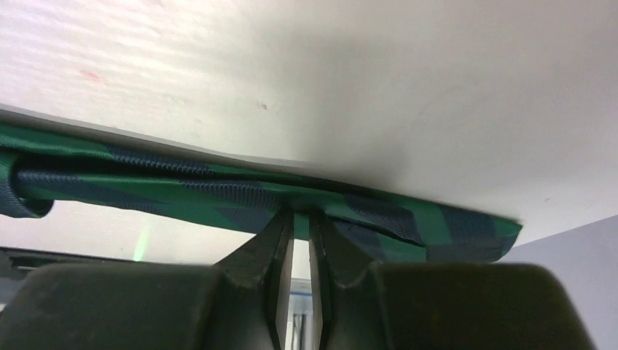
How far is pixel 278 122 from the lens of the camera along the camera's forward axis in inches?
3.85

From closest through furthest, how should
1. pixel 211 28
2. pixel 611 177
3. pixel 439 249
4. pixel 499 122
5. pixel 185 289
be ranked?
pixel 185 289 < pixel 211 28 < pixel 499 122 < pixel 611 177 < pixel 439 249

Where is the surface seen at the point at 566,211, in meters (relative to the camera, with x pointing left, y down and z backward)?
(-0.123, 0.018, -0.148)

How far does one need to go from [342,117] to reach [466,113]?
0.116ft

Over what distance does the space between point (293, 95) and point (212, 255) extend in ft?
0.623

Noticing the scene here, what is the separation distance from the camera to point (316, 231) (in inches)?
4.30

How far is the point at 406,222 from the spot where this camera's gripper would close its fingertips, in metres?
0.048

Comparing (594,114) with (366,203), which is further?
(366,203)

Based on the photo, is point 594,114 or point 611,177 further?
point 611,177

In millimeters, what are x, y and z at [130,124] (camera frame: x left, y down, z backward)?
(56, -16, -100)

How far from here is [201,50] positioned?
0.075 metres

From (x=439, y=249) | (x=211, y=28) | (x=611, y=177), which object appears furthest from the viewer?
(x=439, y=249)

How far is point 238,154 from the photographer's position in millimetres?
114

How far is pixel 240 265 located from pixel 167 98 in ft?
0.167

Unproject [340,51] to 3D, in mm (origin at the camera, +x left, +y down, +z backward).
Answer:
(-8, -29, -74)

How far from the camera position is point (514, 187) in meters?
0.128

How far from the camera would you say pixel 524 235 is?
0.581 feet

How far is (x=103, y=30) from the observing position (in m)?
0.071

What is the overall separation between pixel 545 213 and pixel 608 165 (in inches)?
1.74

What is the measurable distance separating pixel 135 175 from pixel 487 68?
0.119 meters

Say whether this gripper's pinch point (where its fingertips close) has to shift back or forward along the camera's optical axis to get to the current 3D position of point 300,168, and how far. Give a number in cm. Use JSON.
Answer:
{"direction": "back", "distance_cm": 2.8}

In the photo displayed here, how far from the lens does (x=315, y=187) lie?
0.429 ft

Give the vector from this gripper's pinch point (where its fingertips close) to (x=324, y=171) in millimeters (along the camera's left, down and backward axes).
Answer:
(-10, -19, 26)

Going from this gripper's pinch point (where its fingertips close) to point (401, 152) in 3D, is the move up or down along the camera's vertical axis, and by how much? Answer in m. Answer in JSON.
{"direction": "up", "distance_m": 0.026}

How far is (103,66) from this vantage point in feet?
0.262

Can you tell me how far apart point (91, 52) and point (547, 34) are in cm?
10.5
